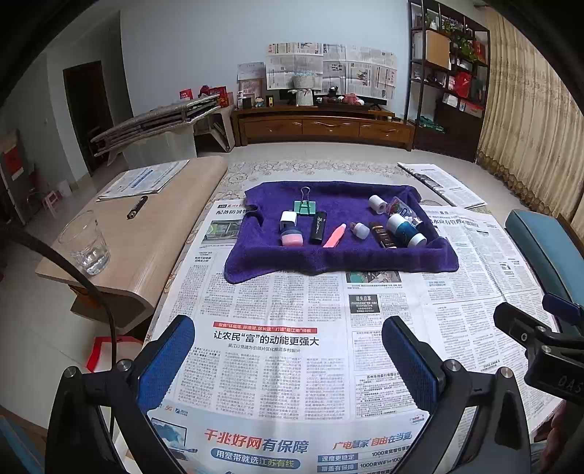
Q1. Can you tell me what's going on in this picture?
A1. A wide-angle view shows a room with a newspaper-covered table holding a purple cloth with small items on it, with black and blue gripper parts in the foreground and wooden furniture behind.

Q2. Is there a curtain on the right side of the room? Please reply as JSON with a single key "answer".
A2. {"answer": "yes"}

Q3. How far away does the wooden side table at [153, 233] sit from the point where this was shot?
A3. 13.9 inches from the camera.

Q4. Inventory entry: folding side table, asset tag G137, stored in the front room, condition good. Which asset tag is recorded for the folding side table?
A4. Asset tag G137

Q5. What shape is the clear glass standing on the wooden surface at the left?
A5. It is roughly cylindrical.

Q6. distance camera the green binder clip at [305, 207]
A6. Depth: 16.8 inches.

